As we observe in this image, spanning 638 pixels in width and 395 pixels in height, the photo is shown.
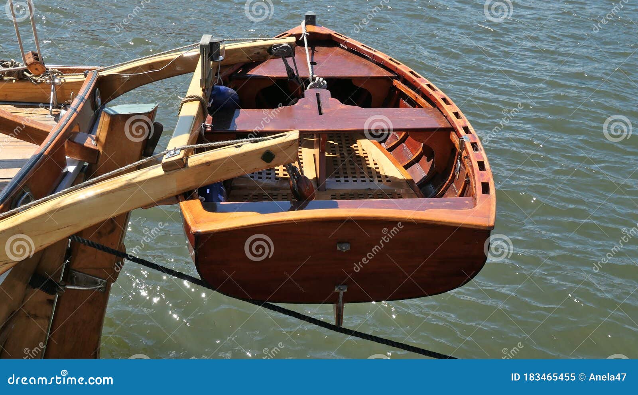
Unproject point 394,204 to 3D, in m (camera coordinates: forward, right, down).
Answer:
(3.74, 0.48, 0.05)

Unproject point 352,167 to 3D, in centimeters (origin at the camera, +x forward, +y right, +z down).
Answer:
(541, 31, -28)

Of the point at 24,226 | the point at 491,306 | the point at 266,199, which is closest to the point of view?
the point at 24,226

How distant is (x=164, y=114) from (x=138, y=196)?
5392mm

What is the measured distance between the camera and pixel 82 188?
127 inches

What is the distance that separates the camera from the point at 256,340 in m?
5.32

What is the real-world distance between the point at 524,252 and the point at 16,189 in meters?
5.16

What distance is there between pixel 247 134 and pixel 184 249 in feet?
6.88

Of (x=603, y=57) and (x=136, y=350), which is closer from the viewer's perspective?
(x=136, y=350)

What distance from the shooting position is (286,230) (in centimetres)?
338

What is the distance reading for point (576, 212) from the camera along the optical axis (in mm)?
7023

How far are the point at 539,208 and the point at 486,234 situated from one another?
12.9 ft

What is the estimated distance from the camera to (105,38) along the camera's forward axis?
33.2 feet

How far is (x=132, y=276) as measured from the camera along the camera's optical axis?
5844 mm

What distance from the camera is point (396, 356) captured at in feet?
17.4

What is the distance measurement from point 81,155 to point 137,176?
72 centimetres

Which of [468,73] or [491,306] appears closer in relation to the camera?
[491,306]

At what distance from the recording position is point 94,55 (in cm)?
963

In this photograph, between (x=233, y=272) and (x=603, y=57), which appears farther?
(x=603, y=57)

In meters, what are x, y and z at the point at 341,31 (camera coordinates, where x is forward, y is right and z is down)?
(10.86, 0.42, -3.10)

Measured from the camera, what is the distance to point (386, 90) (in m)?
6.11

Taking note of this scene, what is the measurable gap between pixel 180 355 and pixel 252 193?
1578mm

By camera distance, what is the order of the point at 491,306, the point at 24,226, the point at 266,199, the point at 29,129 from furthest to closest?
the point at 491,306 → the point at 266,199 → the point at 29,129 → the point at 24,226
